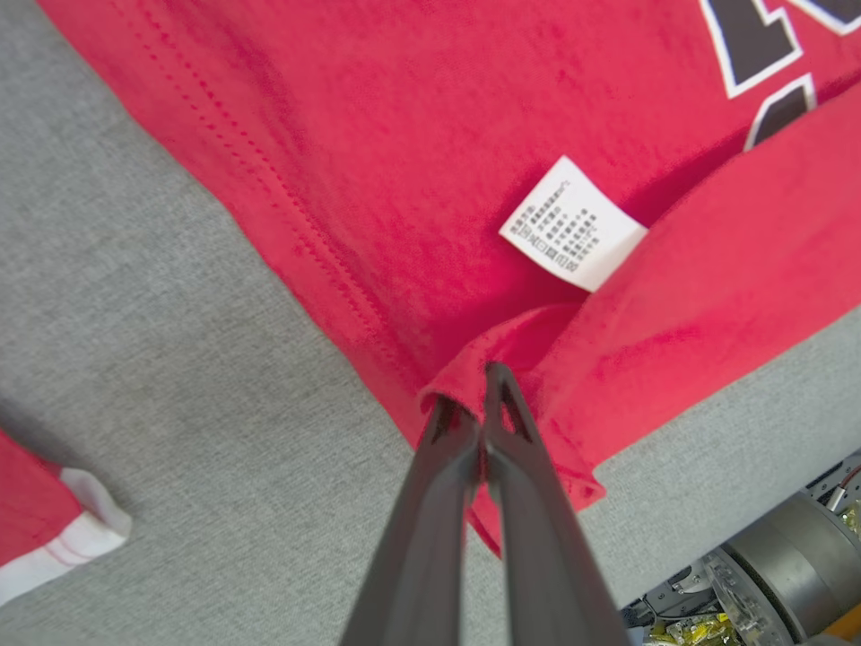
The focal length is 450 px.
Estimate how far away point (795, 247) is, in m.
0.142
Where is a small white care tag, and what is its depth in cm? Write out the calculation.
Location: (569, 230)
Edge pixels: (530, 193), (617, 267)
Size in the image = sqrt((617 - 530)**2 + (267 - 193)**2) = 114 px
Physical size ~ 3.3 cm
Distance = focal length * physical size / size in the image = 450 * 3.3 / 114 = 13.0 cm
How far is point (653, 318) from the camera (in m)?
0.135
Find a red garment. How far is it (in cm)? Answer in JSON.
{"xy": [369, 122], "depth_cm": 11.2}
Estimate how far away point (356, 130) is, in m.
0.112
